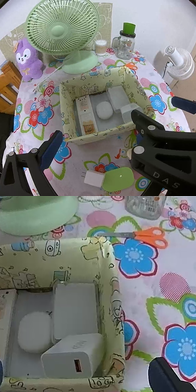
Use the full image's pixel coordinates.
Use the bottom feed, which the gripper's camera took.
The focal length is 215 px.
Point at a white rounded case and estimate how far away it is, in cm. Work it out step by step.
Pixel: (35, 331)
Edge pixels: (34, 311), (35, 353)
Size in pixels = sqrt((35 - 34)^2 + (353 - 311)^2) = 42 px
True size: about 5.5 cm
Distance from the camera = focal length * true size / size in pixels = 215 * 5.5 / 42 = 28.2 cm
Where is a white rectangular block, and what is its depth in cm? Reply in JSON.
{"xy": [76, 305], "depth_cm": 26.7}
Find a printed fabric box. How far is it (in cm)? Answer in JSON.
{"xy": [105, 383], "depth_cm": 16.2}
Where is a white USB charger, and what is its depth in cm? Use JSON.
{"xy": [73, 355], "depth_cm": 18.2}
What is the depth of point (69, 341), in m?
0.21
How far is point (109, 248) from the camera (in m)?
0.23
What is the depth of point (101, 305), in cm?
25.8
